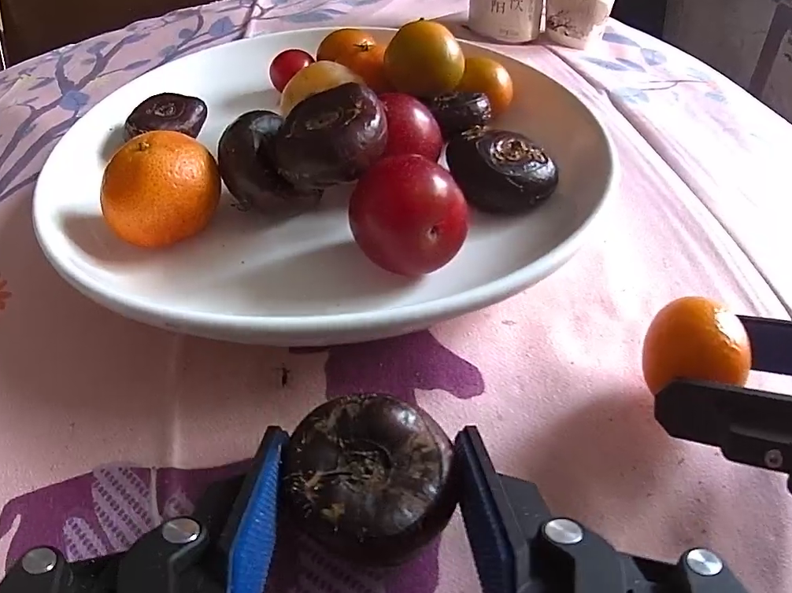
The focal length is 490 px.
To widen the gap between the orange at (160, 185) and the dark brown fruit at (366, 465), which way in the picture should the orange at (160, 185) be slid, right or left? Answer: left
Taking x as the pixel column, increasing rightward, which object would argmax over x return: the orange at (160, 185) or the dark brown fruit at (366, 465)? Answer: the dark brown fruit
